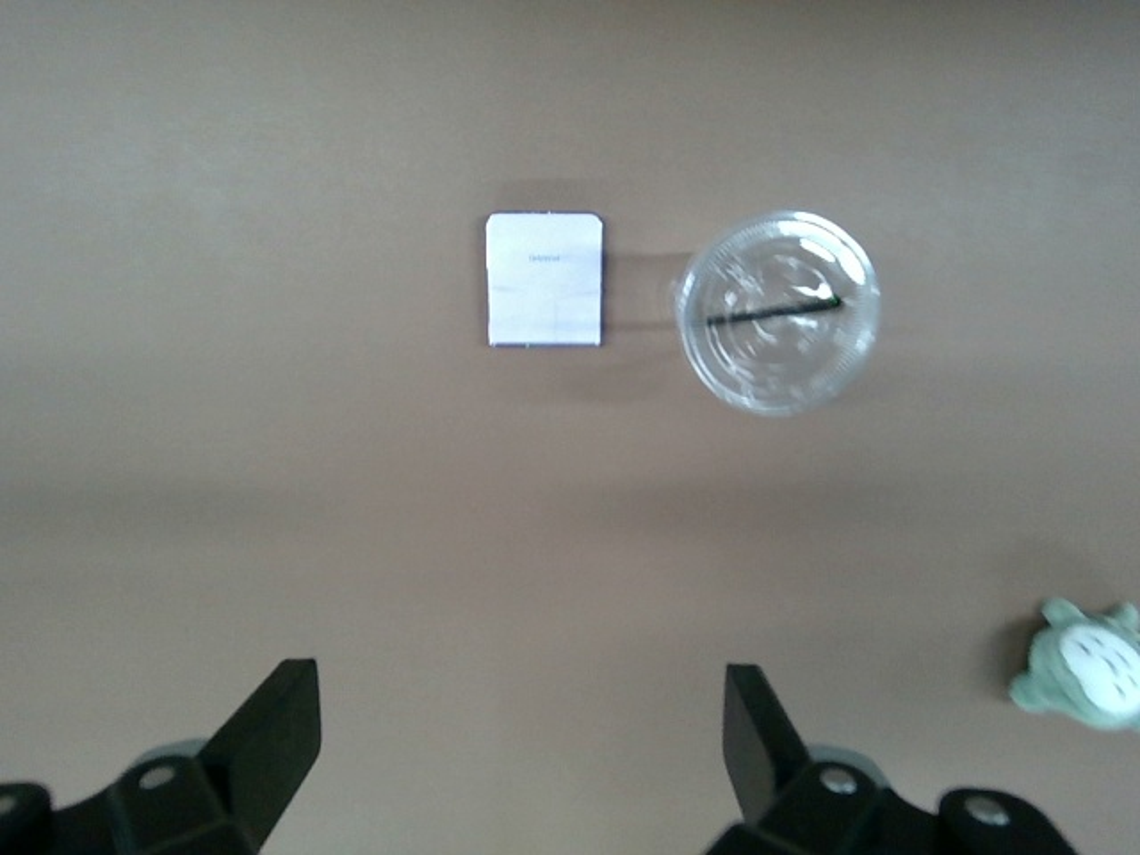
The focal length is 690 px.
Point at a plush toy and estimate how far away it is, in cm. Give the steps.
Pixel: (1082, 675)
Edge pixels: (1074, 718), (1082, 613)
Apparent size = sqrt((1082 - 1074)**2 + (718 - 613)**2) = 105 px
True size ~ 7.9 cm
Depth = focal length * true size / apparent size = 690 * 7.9 / 105 = 51.9 cm
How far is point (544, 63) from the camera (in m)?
0.433
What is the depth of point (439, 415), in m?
0.484
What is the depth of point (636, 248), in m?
0.465
